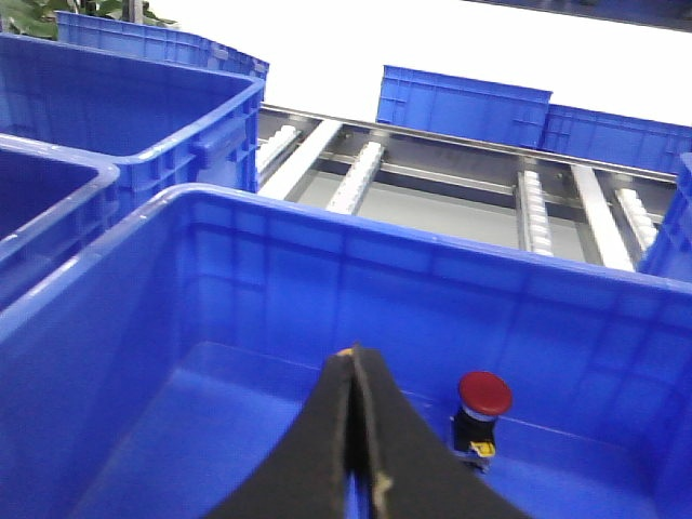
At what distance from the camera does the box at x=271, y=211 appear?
About 0.40m.
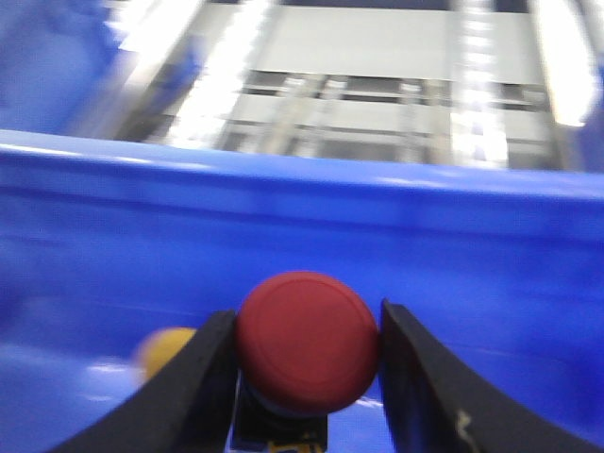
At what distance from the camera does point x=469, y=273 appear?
About 0.24m.
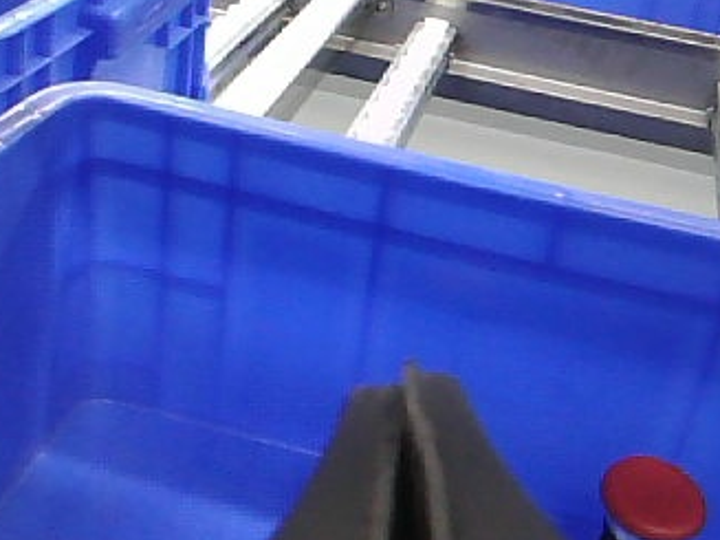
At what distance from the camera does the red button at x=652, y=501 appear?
About 0.39m.
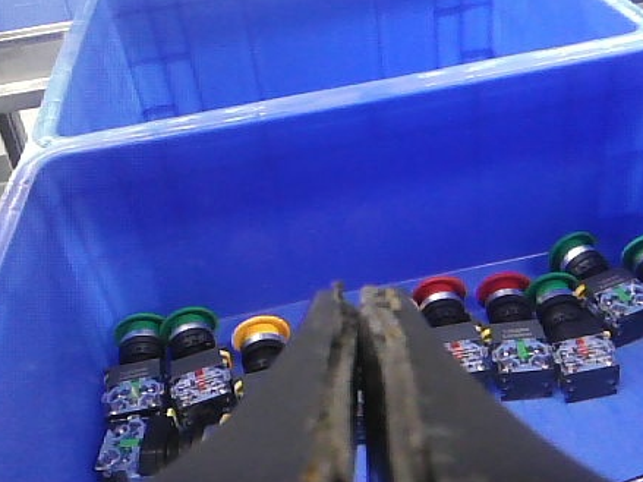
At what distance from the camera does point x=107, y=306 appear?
About 0.49m.
